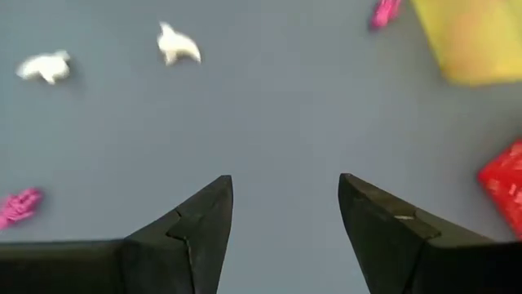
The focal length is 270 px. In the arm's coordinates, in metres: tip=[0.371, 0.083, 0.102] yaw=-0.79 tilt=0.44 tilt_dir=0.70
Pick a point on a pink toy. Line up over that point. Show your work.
Pink toy: at (17, 208)
Going straight down, the gripper lands at: (269, 180)
Offset right in the picture ≈ -0.181 m
Offset up in the picture ≈ -0.019 m
Picture right, in the arm's axes = (cos(yaw), sin(yaw)) = (cos(-0.79), sin(-0.79)) = (0.704, -0.710)
Picture up, in the arm's axes = (-sin(yaw), cos(yaw)) = (0.710, 0.704)
Move = offset right × picture right + offset up × picture up = -0.181 × (0.704, -0.710) + (-0.019) × (0.710, 0.704) = (-0.141, 0.115) m
Goal = tip + move = (0.371, 0.083) + (-0.141, 0.115) = (0.230, 0.198) m
Length of the move = √((-0.141)² + 0.115²) = 0.182 m
Already lined up (within 0.02 m)? 0.182 ≥ 0.02, so no
